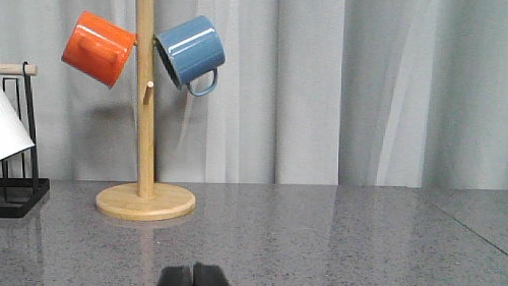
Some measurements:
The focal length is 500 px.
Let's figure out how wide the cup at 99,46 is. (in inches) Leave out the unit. 2.7
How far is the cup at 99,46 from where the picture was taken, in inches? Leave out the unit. 23.4
